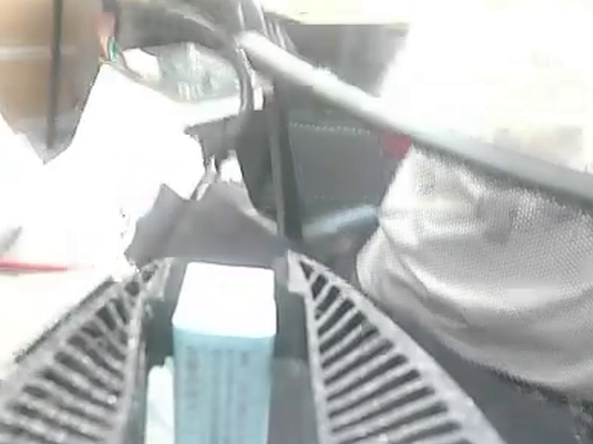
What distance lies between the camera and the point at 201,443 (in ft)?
0.449

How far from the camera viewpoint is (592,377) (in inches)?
23.76

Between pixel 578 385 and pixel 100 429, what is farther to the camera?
pixel 578 385

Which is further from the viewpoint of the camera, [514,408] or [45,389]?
[514,408]

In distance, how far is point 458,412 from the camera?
0.092 meters

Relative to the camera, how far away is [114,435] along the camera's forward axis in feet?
0.301

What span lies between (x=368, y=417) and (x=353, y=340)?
1.7cm

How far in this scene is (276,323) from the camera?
0.129 metres

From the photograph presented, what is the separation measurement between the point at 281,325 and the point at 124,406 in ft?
0.125

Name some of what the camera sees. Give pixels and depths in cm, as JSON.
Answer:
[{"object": "eraser", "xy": [222, 414], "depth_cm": 13.4}]

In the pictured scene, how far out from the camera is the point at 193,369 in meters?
0.129

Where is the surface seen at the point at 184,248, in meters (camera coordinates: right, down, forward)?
(-0.095, 0.023, 0.589)

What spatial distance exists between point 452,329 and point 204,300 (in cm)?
57.0

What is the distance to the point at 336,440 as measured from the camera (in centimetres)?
9.0

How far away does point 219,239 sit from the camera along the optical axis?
61.1 centimetres

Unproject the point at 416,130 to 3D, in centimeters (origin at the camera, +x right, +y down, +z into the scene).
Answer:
(8.7, -6.6, 49.9)

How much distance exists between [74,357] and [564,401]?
61.0 cm

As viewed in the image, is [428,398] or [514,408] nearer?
[428,398]
